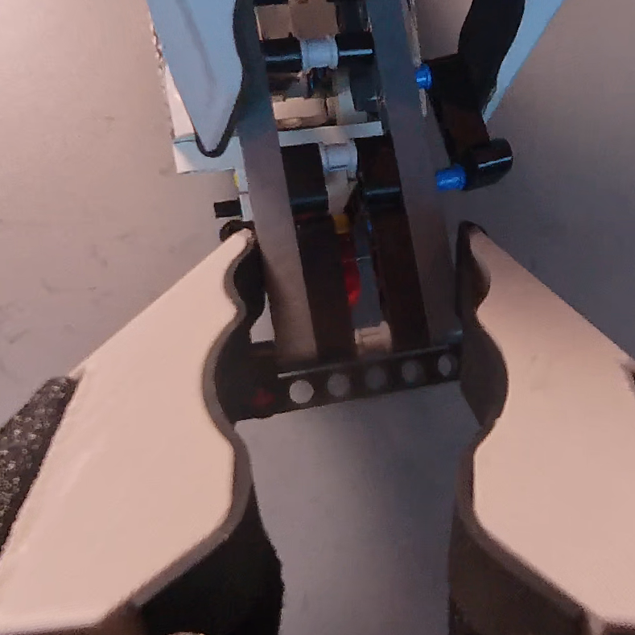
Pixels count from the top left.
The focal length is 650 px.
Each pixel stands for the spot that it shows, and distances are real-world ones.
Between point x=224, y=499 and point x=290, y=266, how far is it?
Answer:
Just about 64mm.
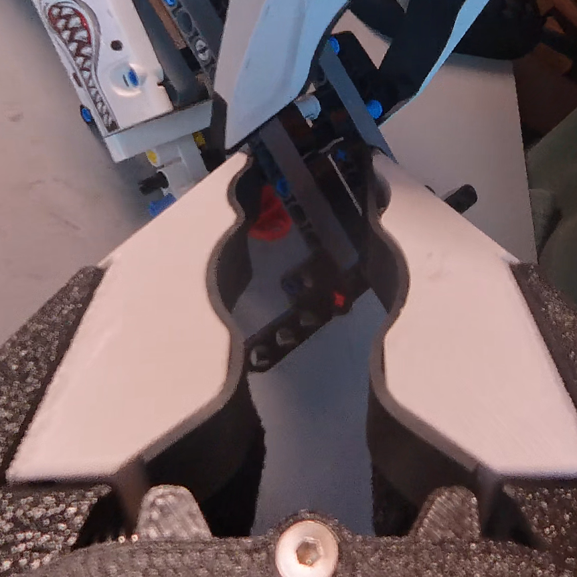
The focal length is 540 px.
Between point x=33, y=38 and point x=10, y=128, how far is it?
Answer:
Just about 37mm.
